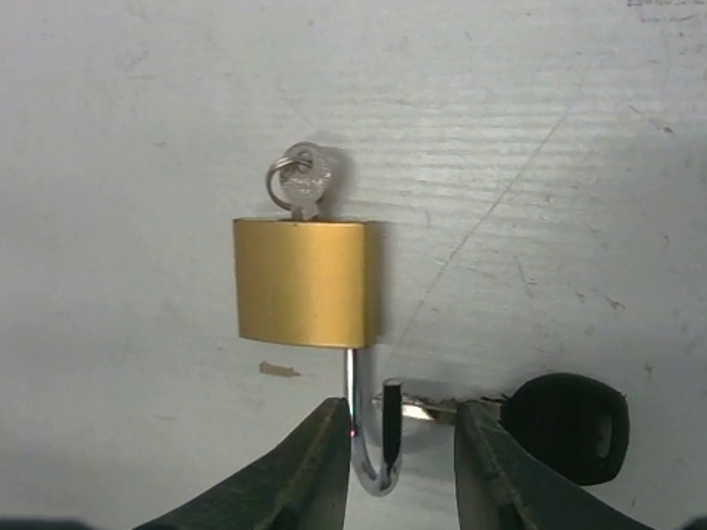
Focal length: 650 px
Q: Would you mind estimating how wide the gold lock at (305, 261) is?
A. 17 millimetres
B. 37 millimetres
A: B.
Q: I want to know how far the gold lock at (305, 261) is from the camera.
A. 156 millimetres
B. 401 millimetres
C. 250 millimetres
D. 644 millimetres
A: A.
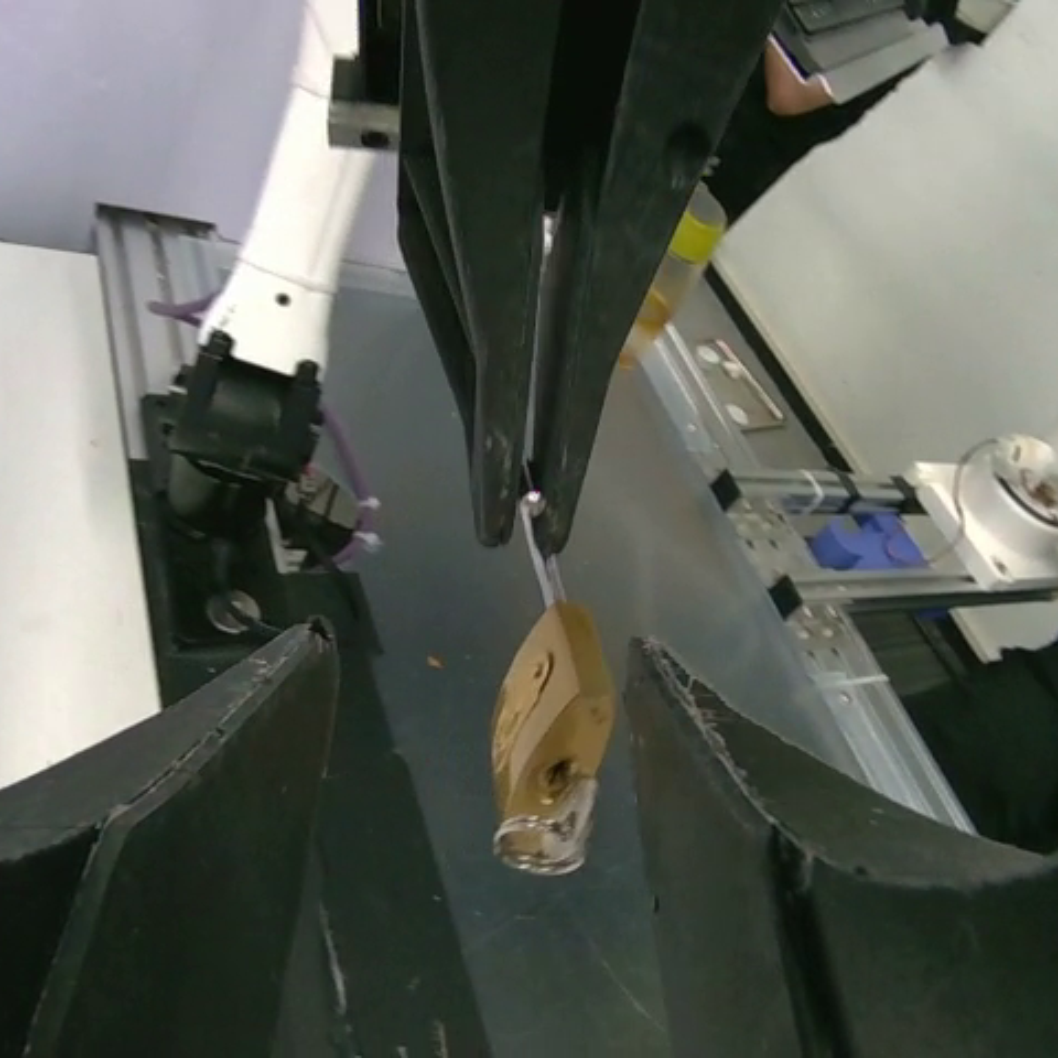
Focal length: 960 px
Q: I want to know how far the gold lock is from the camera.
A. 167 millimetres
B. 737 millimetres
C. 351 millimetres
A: A.
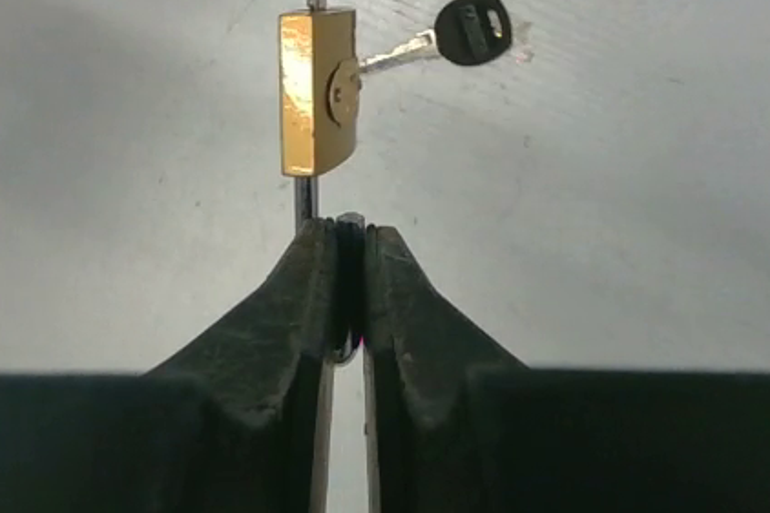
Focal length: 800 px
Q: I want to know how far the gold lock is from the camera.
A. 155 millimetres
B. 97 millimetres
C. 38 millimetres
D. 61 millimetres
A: A.
